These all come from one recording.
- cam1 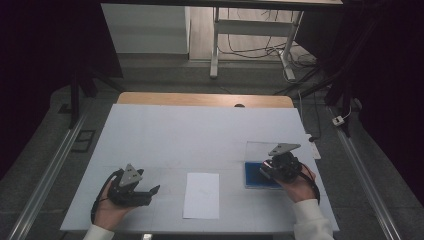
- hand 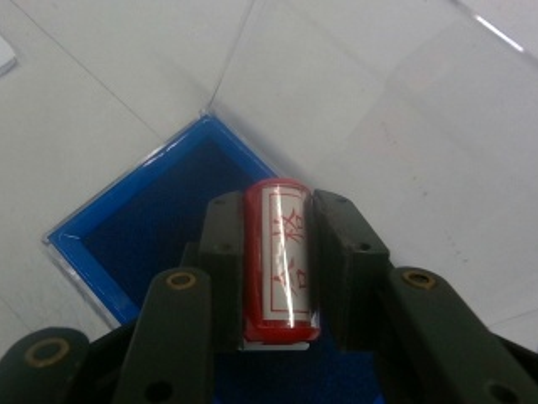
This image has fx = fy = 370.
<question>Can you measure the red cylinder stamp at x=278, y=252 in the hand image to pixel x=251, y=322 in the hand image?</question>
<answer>0.7 in.</answer>
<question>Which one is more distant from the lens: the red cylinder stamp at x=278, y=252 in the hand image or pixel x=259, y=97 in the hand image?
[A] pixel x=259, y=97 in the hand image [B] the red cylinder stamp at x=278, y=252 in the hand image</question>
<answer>A</answer>
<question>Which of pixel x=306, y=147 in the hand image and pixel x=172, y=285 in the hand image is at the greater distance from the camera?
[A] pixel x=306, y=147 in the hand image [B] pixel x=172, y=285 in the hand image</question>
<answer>A</answer>
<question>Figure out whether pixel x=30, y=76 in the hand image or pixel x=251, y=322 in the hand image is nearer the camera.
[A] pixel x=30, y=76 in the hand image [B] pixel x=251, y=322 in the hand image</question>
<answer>B</answer>
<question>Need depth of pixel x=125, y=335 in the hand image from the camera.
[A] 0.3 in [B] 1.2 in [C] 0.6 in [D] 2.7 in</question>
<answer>D</answer>
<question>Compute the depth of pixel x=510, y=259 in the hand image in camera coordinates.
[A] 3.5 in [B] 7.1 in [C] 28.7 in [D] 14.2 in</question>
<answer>B</answer>
